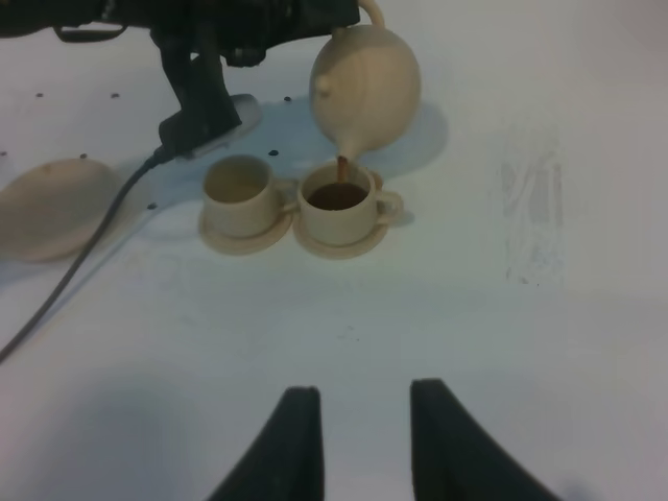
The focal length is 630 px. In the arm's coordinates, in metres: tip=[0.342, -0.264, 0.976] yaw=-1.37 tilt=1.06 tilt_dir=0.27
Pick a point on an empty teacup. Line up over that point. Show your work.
Empty teacup: at (235, 201)
Spot straight below the gripper: below the picture
Gap right in the picture ~ -0.094 m
Gap up in the picture ~ 0.248 m
Picture right, in the arm's axes = (cos(yaw), sin(yaw)) = (cos(-1.37), sin(-1.37)) = (0.199, -0.980)
Picture up, in the arm's axes = (-sin(yaw), cos(yaw)) = (0.980, 0.199)
Move = gap right * picture right + gap up * picture up = -0.094 * (0.199, -0.980) + 0.248 * (0.980, 0.199) = (0.224, 0.141) m
Goal = tip + move = (0.342, -0.264) + (0.224, 0.141) = (0.566, -0.123) m
Length of the move = sqrt(0.224**2 + 0.141**2) = 0.265 m
Already lined up (within 0.02 m)? 0.265 >= 0.02, so no
